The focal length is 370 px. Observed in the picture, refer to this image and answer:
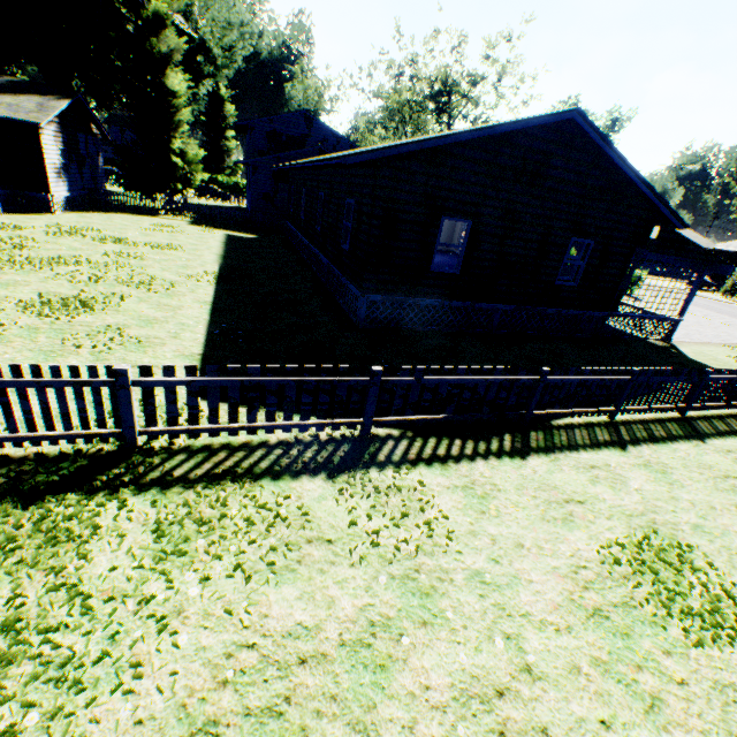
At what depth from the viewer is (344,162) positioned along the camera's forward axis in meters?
8.90

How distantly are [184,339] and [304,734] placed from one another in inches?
316

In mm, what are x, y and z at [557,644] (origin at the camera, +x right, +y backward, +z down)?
(1922, -3738, 2798)

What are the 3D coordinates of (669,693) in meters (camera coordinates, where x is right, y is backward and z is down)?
(2.85, -3.48, 3.08)

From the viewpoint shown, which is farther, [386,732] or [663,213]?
[663,213]

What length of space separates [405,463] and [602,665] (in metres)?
3.19

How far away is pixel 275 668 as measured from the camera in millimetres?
3182

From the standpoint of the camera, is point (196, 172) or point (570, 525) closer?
point (570, 525)

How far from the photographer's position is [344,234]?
1310 centimetres

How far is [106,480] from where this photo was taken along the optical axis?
4605mm

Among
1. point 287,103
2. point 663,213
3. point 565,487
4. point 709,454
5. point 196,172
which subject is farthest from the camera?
point 287,103

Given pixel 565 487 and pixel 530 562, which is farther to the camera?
pixel 565 487

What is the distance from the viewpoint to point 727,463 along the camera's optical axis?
7.54 meters

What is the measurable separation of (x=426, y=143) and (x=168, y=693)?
10828 millimetres

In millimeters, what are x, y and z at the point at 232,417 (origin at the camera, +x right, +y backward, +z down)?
(-2086, -5633, 748)

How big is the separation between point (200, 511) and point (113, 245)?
664 inches

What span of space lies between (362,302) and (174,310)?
5.40m

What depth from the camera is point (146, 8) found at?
2464 cm

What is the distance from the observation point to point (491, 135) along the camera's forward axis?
10.1 meters

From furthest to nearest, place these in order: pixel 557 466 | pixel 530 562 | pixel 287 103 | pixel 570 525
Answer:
1. pixel 287 103
2. pixel 557 466
3. pixel 570 525
4. pixel 530 562

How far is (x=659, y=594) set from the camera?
14.6ft

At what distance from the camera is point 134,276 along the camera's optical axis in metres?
12.8

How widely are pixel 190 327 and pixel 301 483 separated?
628 cm
